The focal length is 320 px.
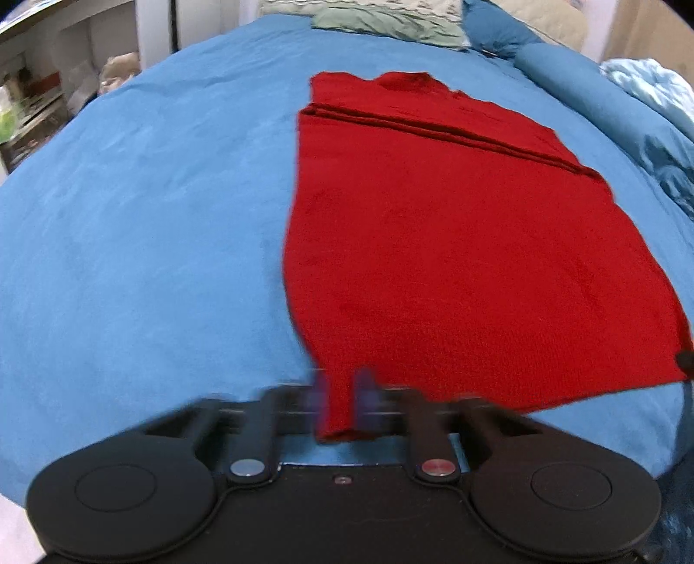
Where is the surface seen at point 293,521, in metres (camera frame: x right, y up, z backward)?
(-0.009, -0.038, -0.049)

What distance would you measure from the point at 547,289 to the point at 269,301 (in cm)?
19.1

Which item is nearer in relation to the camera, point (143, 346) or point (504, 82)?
point (143, 346)

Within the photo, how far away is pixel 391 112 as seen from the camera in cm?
34.7

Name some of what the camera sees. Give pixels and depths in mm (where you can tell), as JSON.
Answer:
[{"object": "green pillow", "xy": [382, 21]}, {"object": "red knitted sweater", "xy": [456, 226], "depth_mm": 230}, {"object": "blue bedsheet", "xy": [129, 242], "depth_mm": 186}]

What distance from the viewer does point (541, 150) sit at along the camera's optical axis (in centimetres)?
35.5

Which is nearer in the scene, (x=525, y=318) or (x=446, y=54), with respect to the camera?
(x=525, y=318)

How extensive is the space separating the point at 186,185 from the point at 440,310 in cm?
21.1

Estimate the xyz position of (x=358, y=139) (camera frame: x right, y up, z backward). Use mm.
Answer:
(14, 167, -298)

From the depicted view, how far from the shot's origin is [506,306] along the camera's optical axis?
0.189 metres

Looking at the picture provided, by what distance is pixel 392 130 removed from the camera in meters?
0.320

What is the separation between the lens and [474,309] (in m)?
0.184

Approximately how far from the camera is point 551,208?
0.899 feet

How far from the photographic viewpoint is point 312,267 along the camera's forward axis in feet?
0.615

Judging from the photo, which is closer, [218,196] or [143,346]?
[143,346]

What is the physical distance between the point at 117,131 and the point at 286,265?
0.321 meters

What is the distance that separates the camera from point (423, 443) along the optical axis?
0.073 metres

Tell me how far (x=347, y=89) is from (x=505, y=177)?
0.265 m
